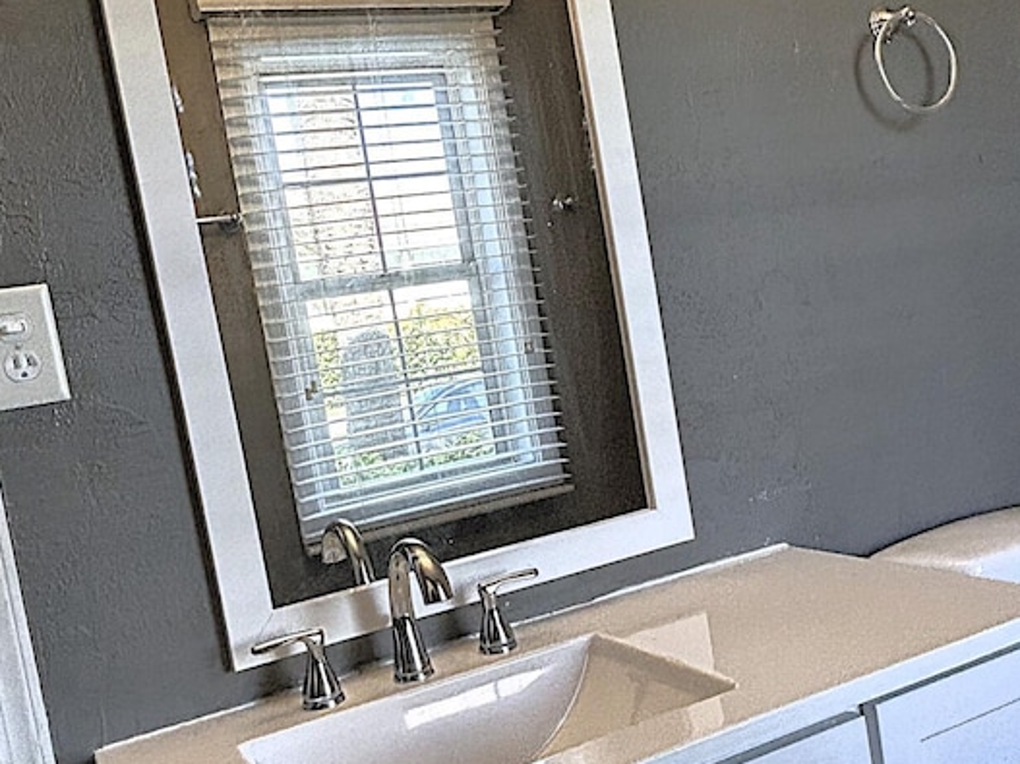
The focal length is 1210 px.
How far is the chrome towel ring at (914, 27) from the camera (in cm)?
177.3
